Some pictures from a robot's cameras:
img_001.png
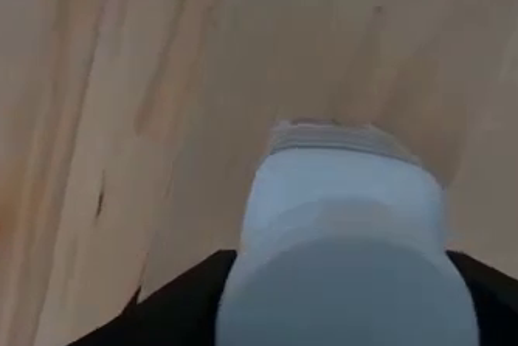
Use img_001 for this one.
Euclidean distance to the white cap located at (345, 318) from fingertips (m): 0.037
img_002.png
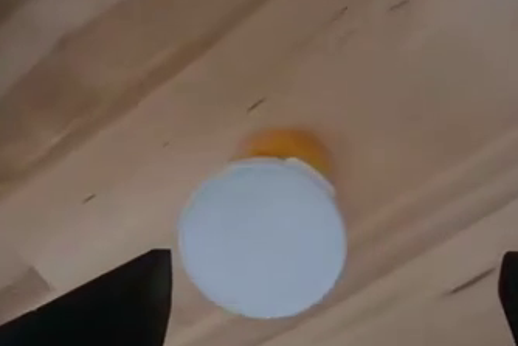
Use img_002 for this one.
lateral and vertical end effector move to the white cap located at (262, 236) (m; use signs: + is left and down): 0.020, 0.000
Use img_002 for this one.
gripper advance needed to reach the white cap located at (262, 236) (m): 0.020
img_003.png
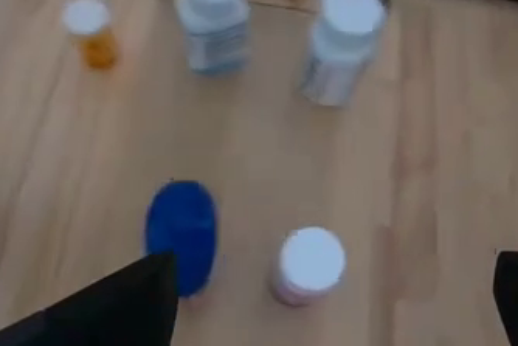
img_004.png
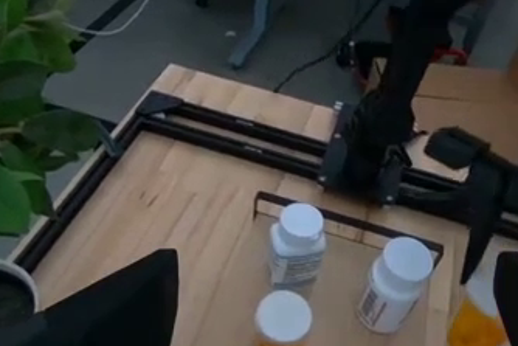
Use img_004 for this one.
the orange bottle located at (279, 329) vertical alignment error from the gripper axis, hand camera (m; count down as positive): 0.182
